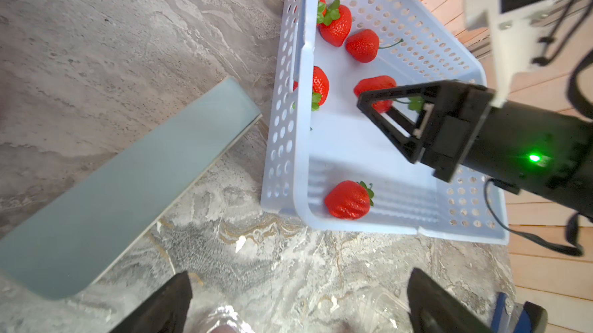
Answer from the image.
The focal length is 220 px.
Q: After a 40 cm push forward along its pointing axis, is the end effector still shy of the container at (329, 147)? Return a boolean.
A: false
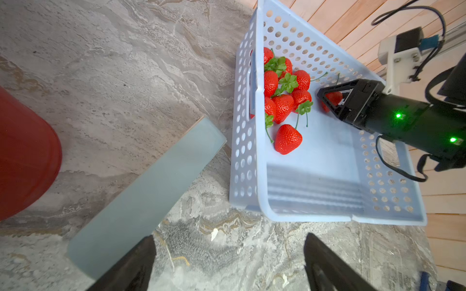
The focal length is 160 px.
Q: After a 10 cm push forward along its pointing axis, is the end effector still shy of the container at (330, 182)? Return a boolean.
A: true
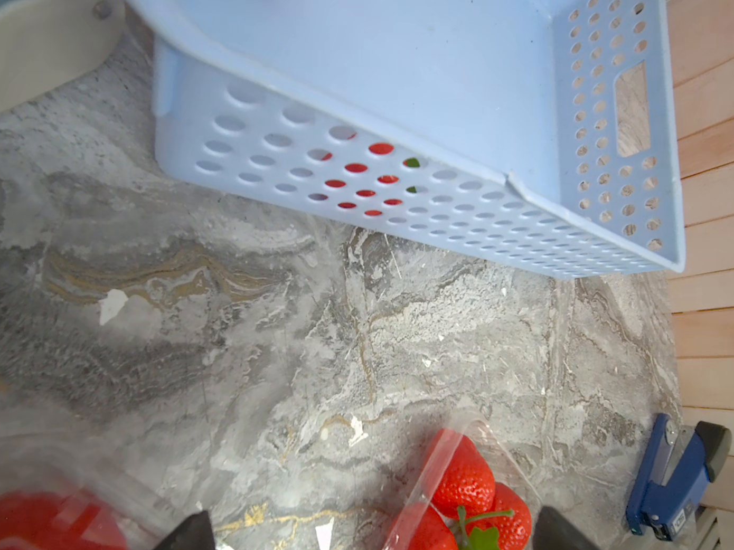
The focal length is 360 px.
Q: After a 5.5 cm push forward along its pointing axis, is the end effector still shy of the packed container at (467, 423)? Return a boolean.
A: true
